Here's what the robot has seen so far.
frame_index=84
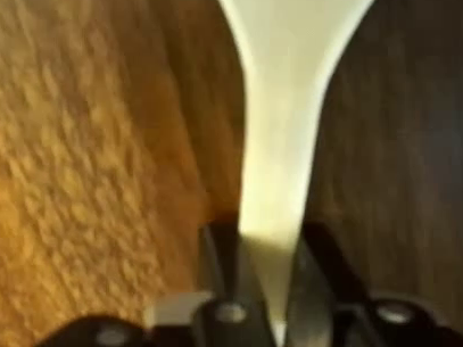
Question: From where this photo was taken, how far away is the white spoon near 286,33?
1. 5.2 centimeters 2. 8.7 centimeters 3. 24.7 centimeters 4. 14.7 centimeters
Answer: 4.

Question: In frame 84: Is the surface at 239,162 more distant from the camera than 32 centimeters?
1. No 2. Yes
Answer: 1.

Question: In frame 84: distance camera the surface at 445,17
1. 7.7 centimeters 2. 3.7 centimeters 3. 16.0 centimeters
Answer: 3.

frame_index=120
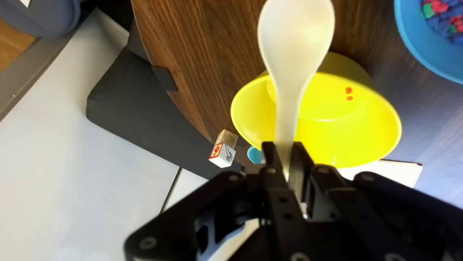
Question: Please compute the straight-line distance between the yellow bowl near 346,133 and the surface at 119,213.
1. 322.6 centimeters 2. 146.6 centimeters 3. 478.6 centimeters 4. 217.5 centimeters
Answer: 2.

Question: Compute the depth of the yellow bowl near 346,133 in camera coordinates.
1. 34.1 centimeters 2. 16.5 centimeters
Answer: 1.

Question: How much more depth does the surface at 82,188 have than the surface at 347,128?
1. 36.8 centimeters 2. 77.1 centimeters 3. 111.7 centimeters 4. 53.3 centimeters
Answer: 3.

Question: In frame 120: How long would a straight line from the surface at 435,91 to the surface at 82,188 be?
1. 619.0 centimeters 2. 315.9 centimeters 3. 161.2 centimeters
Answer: 3.

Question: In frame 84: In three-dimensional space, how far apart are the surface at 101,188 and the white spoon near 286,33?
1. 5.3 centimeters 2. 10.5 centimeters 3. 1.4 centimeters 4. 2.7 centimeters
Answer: 1.

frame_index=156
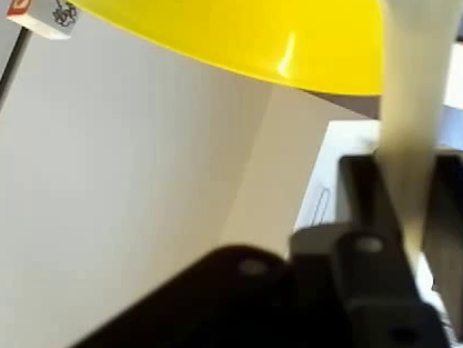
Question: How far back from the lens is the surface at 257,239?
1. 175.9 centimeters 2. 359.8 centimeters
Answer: 1.

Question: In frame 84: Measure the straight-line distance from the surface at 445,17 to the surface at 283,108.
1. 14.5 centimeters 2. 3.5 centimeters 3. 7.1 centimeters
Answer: 2.

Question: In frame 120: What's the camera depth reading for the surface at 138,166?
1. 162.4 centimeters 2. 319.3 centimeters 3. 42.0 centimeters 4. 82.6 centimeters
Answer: 1.

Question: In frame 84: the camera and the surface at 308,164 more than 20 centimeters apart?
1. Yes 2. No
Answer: 2.

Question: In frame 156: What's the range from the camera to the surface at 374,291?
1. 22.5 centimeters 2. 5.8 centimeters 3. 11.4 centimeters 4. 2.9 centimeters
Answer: 3.

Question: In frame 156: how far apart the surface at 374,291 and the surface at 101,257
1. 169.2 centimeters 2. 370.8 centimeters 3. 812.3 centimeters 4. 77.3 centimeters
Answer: 1.

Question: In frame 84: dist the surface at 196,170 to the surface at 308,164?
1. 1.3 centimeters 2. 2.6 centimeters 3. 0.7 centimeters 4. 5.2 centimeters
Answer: 2.

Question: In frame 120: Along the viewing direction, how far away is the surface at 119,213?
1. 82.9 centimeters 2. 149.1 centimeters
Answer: 2.

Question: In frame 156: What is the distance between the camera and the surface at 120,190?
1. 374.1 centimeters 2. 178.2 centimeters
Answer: 2.

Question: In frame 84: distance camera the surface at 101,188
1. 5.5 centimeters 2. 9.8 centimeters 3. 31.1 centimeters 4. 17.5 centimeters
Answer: 4.

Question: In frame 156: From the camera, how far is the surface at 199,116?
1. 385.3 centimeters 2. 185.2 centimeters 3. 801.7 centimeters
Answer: 2.

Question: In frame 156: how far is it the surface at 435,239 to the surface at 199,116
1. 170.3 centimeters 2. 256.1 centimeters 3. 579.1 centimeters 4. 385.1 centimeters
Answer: 1.

